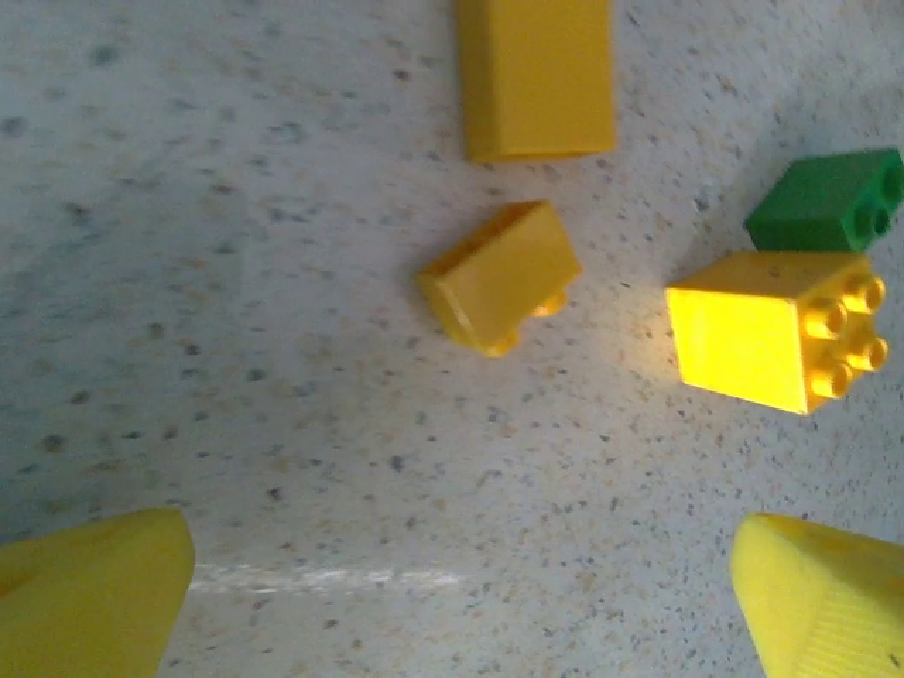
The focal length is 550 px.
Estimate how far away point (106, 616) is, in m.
0.073
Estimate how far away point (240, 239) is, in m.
0.106
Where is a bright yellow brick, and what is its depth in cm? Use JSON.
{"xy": [774, 329], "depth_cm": 13.5}
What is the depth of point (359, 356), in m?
0.121
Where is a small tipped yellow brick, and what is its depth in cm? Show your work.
Location: (499, 276)
Edges: (442, 327), (565, 232)
Size in the image = sqrt((565 - 442)^2 + (327 - 232)^2) = 155 px
Physical size: about 3.4 cm
Distance = focal length * physical size / size in the image = 550 * 3.4 / 155 = 12.1 cm
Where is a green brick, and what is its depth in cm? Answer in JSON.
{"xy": [831, 202], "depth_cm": 15.3}
